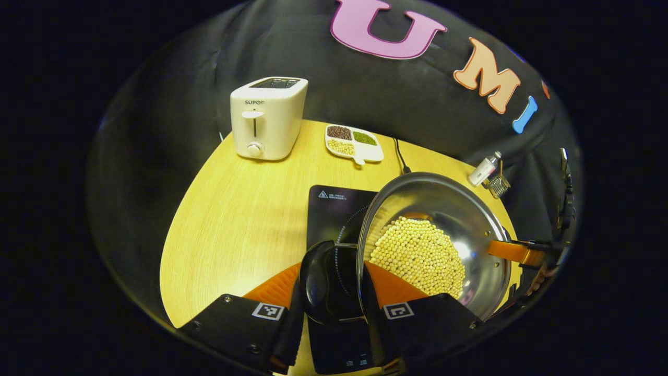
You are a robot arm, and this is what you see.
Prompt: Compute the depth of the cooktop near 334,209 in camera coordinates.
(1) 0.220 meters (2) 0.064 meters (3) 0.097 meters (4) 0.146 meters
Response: (1)

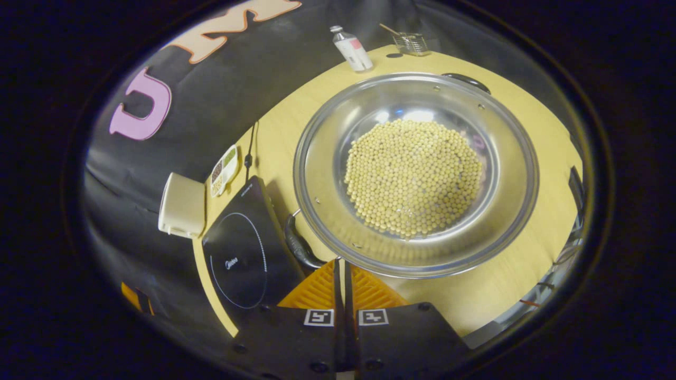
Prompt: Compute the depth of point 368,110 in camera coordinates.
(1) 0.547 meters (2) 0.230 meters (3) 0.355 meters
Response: (2)

